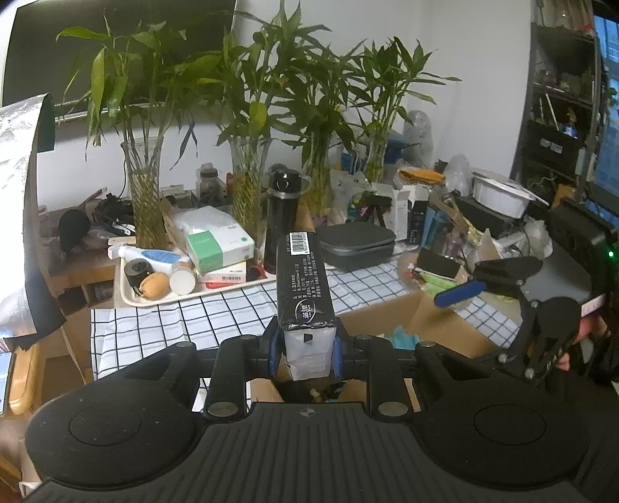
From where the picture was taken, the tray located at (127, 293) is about 50.4 cm away.
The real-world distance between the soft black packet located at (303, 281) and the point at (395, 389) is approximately 7.2 cm.
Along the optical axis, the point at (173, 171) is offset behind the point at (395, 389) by 97.3 cm.
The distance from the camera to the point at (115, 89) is 36.3 cm.
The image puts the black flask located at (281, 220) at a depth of 61.1 cm.
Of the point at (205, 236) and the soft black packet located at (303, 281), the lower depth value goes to the soft black packet located at (303, 281).
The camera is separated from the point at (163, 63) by 41.8 cm.
